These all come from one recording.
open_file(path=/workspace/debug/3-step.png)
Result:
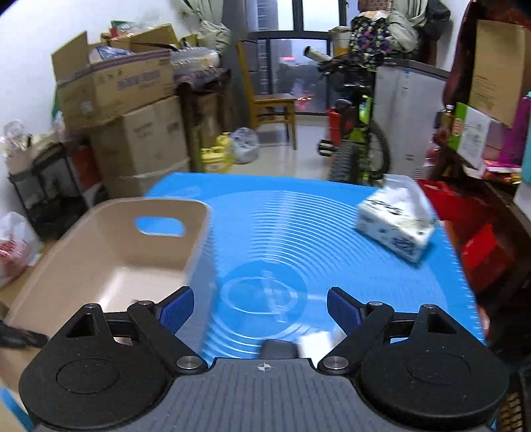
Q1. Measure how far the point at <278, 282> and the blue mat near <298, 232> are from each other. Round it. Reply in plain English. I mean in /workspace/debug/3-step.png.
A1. Somewhere around 12 cm.

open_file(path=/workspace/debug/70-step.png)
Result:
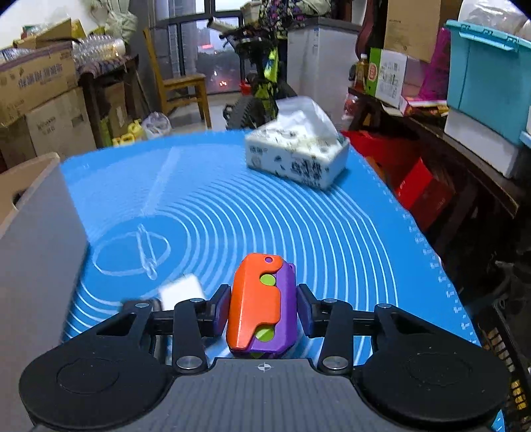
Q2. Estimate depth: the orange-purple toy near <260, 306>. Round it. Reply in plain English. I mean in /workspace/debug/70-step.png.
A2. Maybe 12 cm.

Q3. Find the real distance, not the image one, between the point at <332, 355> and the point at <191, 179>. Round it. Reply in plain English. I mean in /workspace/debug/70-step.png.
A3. They're about 34 cm apart.

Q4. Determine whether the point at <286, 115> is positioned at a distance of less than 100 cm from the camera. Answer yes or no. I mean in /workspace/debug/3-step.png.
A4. no

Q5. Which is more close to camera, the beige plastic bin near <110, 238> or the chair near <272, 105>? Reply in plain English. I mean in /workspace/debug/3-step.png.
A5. The nearer one is the beige plastic bin.

